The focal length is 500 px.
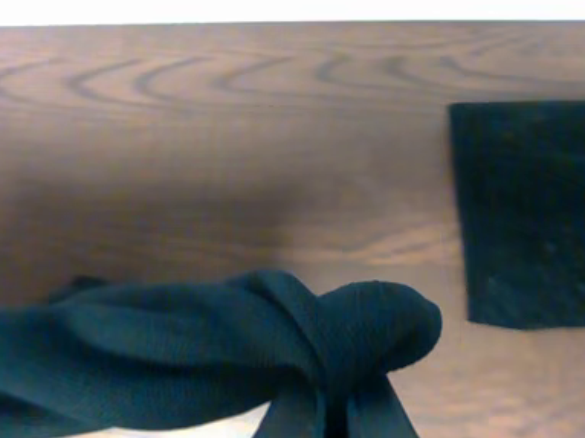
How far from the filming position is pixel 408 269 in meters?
0.55

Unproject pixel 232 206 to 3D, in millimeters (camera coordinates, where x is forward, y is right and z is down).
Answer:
(599, -69, -15)

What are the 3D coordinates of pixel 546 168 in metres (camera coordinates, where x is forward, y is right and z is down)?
(0.508, 0.273, -0.054)

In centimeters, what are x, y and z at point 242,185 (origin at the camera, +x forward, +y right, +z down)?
(60.8, -5.9, -4.1)

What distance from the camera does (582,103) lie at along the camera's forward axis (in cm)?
53.5

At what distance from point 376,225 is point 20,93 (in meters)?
0.50

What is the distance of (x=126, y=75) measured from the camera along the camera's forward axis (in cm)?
68.0

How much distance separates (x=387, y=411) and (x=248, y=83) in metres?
0.63

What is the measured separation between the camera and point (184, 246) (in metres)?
0.59

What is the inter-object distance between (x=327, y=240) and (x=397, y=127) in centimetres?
17.3

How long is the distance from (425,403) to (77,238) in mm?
433

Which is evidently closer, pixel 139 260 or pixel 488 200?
pixel 488 200

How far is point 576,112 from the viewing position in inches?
20.71

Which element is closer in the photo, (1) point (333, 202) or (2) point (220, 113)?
(1) point (333, 202)

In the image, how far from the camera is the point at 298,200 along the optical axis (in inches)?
23.35

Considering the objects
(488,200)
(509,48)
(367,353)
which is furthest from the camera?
(509,48)

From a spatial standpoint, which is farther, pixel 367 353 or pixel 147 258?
pixel 147 258

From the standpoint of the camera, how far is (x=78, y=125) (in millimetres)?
659

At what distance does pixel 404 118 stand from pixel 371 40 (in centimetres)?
13.0

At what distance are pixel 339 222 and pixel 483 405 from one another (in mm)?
247

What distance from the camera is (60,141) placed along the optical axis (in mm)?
654

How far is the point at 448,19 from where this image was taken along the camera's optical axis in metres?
0.67

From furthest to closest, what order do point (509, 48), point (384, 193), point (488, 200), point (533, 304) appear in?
point (509, 48) → point (384, 193) → point (488, 200) → point (533, 304)
